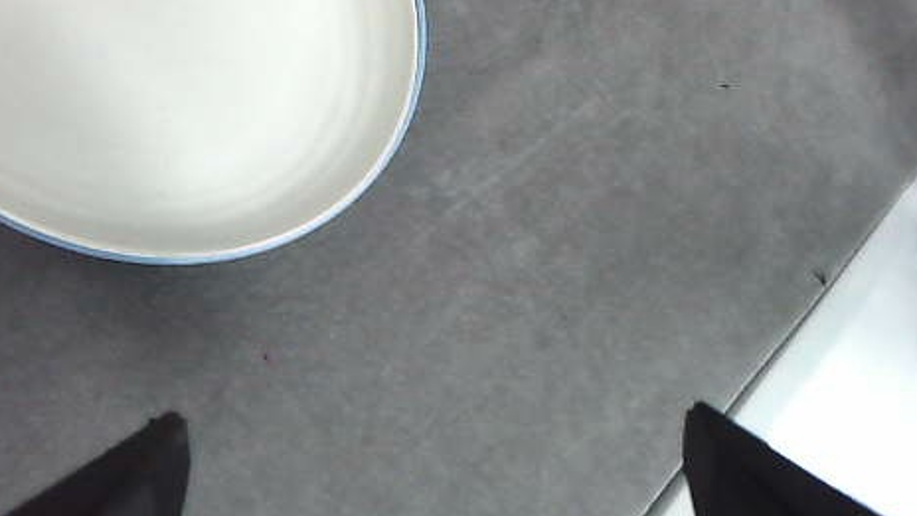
How far laterally do the gripper fingers have to travel to be aligned with the white plate @ (137, 28)? No need to be exact. Spell it out. -> left eleven centimetres
How far forward until the jaws are level with the white plate @ (137, 28)? No need to be exact. Spell it out. -> twenty-two centimetres
